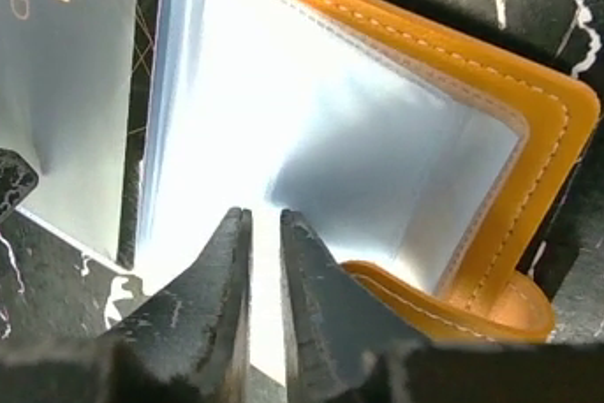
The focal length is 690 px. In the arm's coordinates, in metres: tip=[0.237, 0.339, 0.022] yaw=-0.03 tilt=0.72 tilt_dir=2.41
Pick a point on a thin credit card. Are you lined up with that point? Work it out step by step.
Thin credit card: at (67, 6)
Spot straight below the gripper: (270, 229)
Gap right in the image ≈ -0.046 m
Gap up in the image ≈ 0.045 m
Image right, in the arm's axes = (cos(yaw), sin(yaw)) = (cos(-0.03), sin(-0.03)) = (1.000, -0.030)
Image up, in the arm's axes = (-sin(yaw), cos(yaw)) = (0.030, 1.000)
Move = gap right × image right + gap up × image up = -0.046 × (1.000, -0.030) + 0.045 × (0.030, 1.000) = (-0.045, 0.046) m
New position = tip + move = (0.237, 0.339) + (-0.045, 0.046) = (0.192, 0.385) m
Length of the move = √((-0.045)² + 0.046²) = 0.064 m
Lined up (within 0.02 m)? 0.064 ≥ 0.02, so no
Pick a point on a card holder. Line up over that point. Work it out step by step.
Card holder: at (423, 143)
Spot straight below the gripper: (270, 229)
Gap right in the image ≈ 0.033 m
Gap up in the image ≈ 0.029 m
Image right, in the arm's axes = (cos(yaw), sin(yaw)) = (cos(-0.03), sin(-0.03)) = (1.000, -0.030)
Image up, in the arm's axes = (-sin(yaw), cos(yaw)) = (0.030, 1.000)
Move = gap right × image right + gap up × image up = 0.033 × (1.000, -0.030) + 0.029 × (0.030, 1.000) = (0.034, 0.028) m
New position = tip + move = (0.237, 0.339) + (0.034, 0.028) = (0.271, 0.367) m
Length of the move = √(0.034² + 0.028²) = 0.044 m
Lined up to begin with (within 0.02 m)? 0.044 ≥ 0.02, so no
